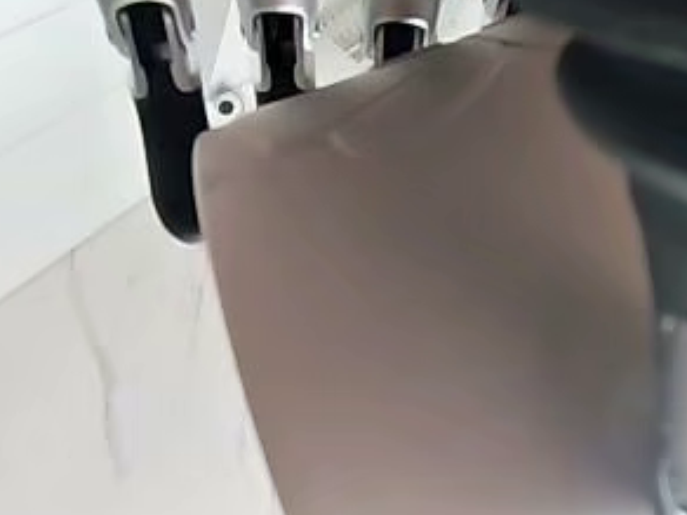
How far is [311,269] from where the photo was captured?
94 millimetres

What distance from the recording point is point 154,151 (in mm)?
151

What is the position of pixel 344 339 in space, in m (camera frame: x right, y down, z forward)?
(0.000, 0.010, 0.092)

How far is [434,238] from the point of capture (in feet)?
0.302

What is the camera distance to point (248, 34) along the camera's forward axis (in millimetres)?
159

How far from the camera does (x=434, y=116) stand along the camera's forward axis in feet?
0.320

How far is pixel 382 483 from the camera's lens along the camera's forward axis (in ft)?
0.299

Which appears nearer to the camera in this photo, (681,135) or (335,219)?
(681,135)

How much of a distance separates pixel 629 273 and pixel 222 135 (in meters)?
0.060

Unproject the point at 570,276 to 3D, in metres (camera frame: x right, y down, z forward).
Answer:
(0.028, 0.002, 0.088)

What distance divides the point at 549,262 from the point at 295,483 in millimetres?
42

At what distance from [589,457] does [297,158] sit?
0.053m

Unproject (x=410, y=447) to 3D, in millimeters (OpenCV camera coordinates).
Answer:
(8, 23, 90)

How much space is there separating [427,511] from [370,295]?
2.7 centimetres

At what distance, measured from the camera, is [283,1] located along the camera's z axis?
0.494 ft

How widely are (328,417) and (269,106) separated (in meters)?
0.048

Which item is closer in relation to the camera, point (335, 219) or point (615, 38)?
point (615, 38)

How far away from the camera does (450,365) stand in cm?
9.0

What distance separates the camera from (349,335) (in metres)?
0.092
